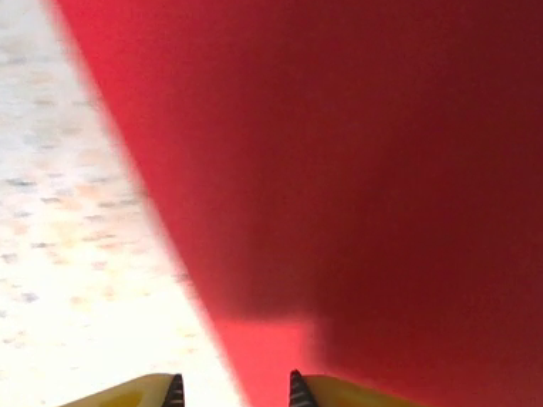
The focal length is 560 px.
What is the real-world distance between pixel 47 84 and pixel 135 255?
0.134 ft

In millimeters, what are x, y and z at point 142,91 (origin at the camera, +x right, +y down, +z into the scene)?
(-24, -21, 102)

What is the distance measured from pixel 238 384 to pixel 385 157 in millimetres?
64

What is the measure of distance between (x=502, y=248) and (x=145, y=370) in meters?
0.09

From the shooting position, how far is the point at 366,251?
0.10 meters

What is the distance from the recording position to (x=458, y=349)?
0.10m

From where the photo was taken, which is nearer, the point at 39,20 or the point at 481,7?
the point at 481,7

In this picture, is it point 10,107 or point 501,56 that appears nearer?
point 501,56

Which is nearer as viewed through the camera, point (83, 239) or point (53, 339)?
point (83, 239)

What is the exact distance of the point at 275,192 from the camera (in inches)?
3.90

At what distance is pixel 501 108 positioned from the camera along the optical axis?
3.07 inches

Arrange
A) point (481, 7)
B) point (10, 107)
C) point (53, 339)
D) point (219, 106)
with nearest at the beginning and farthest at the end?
1. point (481, 7)
2. point (219, 106)
3. point (10, 107)
4. point (53, 339)

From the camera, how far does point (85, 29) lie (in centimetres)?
10.2

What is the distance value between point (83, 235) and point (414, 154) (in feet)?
0.26

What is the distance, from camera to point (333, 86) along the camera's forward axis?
0.09m

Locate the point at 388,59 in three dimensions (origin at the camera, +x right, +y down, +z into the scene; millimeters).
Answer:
(17, -21, 82)

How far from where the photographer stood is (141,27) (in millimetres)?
97

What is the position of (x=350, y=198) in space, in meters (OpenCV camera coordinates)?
(0.013, -0.001, 0.094)

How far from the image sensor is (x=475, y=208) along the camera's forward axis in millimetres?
86

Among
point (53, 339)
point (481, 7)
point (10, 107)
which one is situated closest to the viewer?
point (481, 7)

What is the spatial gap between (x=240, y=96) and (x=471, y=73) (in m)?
0.04

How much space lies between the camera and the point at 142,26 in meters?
0.10

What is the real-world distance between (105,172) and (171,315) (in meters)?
0.04
